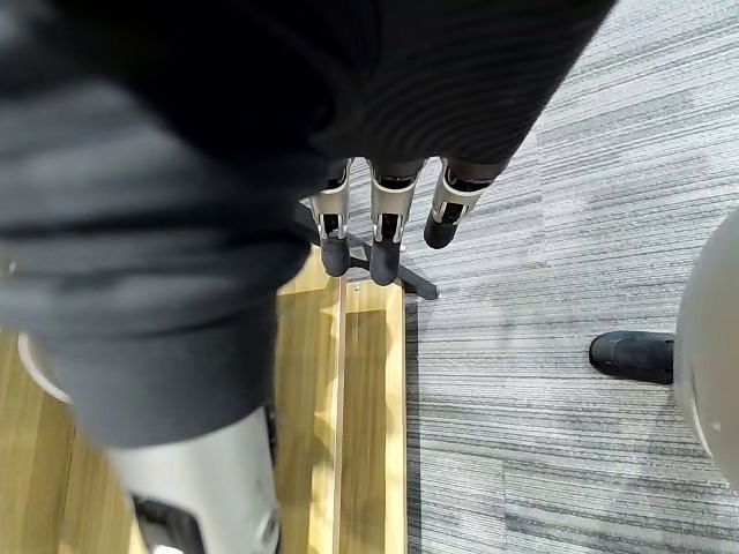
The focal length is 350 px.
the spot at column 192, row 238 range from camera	50 mm
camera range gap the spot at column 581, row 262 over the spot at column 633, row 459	77 mm
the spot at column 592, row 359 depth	507 mm
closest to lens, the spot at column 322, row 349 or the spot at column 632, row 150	the spot at column 322, row 349
